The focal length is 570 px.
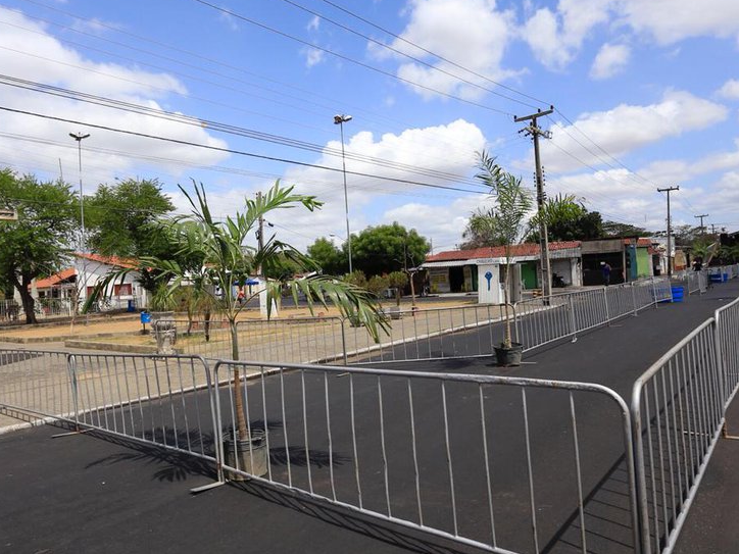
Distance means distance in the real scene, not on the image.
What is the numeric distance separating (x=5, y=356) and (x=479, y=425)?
25.4ft

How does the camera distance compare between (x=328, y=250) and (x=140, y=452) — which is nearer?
(x=140, y=452)

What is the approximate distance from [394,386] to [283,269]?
4.72 metres

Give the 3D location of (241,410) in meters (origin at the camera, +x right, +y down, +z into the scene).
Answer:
(-1.17, 1.22, 5.07)

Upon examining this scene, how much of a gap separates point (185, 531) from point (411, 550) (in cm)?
169

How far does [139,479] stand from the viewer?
5306mm

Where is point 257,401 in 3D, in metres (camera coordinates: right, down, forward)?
(-1.80, 2.00, 8.95)

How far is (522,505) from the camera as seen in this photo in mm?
4299

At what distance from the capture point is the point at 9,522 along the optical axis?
14.3 ft

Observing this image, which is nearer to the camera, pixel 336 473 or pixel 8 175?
pixel 336 473

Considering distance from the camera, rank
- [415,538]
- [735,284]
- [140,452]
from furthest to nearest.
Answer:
[735,284] → [140,452] → [415,538]

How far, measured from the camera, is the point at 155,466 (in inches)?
223

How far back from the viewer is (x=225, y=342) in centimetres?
1816

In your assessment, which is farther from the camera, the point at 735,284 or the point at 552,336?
the point at 735,284

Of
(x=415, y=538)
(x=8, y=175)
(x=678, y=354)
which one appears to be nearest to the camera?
(x=415, y=538)

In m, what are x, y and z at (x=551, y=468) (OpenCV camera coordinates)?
(1.57, 1.68, 5.14)

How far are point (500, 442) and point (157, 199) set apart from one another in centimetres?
4258

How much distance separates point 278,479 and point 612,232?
81.0 m

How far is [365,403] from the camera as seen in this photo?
8.31 meters

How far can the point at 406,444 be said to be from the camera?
603 centimetres

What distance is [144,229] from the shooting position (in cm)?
3976

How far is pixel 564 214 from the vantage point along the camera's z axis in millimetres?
14144

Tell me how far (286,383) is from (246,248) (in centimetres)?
572
